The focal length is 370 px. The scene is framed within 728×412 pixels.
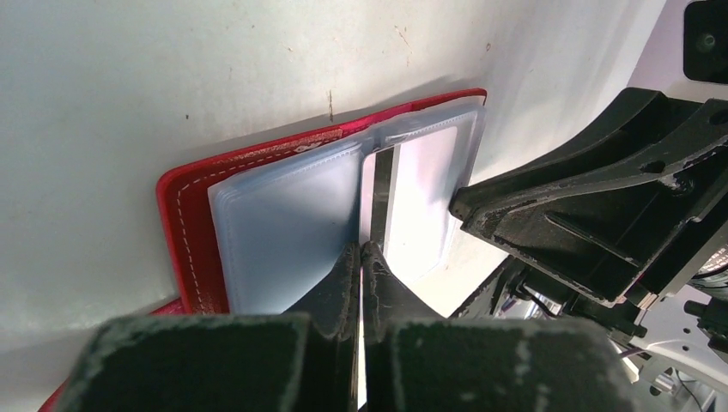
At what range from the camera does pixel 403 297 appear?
0.089 metres

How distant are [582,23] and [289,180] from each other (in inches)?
11.10

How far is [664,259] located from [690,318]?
311mm

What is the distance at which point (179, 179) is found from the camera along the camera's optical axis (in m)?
0.089

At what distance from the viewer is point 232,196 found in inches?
3.79

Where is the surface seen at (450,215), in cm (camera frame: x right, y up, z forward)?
(4.4, -0.4, 19.4)

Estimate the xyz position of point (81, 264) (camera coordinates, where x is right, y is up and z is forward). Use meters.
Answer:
(-0.063, -0.013, 0.081)

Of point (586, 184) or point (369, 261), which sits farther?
point (586, 184)

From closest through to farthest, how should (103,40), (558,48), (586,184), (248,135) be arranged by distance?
(103,40)
(248,135)
(586,184)
(558,48)

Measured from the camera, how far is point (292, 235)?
119mm

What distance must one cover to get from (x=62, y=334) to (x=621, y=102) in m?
0.248

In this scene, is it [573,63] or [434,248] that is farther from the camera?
[573,63]

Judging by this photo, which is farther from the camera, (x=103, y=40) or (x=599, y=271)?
(x=599, y=271)

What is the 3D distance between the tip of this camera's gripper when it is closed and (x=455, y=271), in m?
0.176

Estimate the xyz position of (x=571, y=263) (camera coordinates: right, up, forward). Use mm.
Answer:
(99, -27, 176)

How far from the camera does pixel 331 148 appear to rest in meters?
0.118

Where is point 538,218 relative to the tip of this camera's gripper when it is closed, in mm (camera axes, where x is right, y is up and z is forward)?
(79, 13, 16)

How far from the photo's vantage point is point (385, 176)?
13.8cm

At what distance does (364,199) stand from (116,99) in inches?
3.21

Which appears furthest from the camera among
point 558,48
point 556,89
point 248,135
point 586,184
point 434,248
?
point 556,89

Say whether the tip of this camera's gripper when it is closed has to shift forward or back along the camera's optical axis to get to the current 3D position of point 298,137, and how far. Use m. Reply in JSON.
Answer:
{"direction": "back", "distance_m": 0.037}

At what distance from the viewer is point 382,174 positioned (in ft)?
0.446

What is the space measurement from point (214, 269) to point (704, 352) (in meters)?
0.493

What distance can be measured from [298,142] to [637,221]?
160 millimetres

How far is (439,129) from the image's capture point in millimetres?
149

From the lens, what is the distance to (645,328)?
0.406 m

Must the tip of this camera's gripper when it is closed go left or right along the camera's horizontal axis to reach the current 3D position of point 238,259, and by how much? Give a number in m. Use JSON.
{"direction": "left", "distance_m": 0.035}
